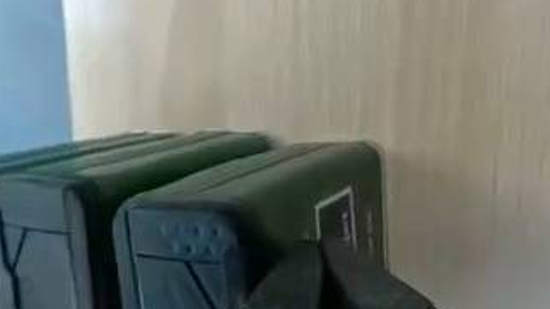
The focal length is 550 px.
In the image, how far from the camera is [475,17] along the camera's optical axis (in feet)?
0.485

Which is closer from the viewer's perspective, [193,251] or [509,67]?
[193,251]

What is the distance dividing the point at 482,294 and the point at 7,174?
12.9 cm

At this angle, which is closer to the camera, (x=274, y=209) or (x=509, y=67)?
(x=274, y=209)

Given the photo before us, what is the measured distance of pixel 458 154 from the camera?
155 millimetres

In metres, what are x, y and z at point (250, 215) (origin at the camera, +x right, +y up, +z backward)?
(-0.005, -0.011, -0.102)

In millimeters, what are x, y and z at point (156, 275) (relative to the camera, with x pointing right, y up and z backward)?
(-23, -24, -107)

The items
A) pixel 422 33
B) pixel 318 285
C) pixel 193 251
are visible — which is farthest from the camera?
pixel 422 33

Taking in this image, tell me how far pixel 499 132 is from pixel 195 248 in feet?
0.301

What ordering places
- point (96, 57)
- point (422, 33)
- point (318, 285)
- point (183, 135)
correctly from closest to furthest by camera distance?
1. point (318, 285)
2. point (422, 33)
3. point (183, 135)
4. point (96, 57)

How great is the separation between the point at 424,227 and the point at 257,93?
2.63 inches

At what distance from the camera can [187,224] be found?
10.3 cm

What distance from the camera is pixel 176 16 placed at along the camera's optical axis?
189mm

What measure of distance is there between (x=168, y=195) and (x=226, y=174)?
20 millimetres

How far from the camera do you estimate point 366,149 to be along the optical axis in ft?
0.522

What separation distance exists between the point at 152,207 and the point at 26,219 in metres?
0.032

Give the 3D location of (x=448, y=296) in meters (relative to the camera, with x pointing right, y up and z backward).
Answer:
(0.051, -0.042, -0.162)

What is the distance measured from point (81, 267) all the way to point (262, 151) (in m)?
0.075

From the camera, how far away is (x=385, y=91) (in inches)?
6.34

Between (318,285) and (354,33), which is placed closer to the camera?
(318,285)

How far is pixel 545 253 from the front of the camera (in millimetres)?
149

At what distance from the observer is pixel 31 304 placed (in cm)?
12.0

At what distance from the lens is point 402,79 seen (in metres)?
0.158
